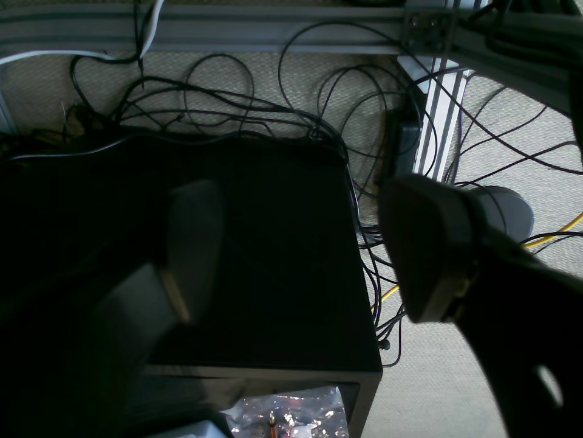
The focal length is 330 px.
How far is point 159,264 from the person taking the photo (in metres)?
0.081

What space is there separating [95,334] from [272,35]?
1.820ft

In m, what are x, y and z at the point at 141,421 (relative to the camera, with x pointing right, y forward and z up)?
(-0.127, 0.288, -0.172)

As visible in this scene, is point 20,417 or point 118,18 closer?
point 20,417

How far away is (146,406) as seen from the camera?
0.277m

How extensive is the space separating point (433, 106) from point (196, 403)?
56.0 centimetres

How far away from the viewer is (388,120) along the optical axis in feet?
2.026

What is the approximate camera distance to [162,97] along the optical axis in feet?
2.068

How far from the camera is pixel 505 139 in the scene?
649 millimetres

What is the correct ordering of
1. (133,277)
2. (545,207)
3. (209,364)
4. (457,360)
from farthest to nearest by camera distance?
1. (457,360)
2. (545,207)
3. (209,364)
4. (133,277)

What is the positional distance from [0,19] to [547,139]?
3.257 ft

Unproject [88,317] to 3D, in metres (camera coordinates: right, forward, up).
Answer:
(-0.038, 0.064, -0.018)

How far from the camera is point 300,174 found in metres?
0.509

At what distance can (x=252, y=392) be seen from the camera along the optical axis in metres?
0.255

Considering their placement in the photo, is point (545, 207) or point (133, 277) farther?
point (545, 207)

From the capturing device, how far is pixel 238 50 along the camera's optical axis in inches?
21.33

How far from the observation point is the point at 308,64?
58.1cm

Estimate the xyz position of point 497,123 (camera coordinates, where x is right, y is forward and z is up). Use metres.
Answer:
(0.417, 0.637, 0.193)

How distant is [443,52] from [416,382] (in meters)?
0.999

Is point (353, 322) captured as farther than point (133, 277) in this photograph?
Yes

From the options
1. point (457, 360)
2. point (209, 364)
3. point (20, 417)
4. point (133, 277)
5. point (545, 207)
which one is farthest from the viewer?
point (457, 360)

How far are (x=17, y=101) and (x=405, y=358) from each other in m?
1.145

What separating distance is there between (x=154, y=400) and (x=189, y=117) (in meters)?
0.510
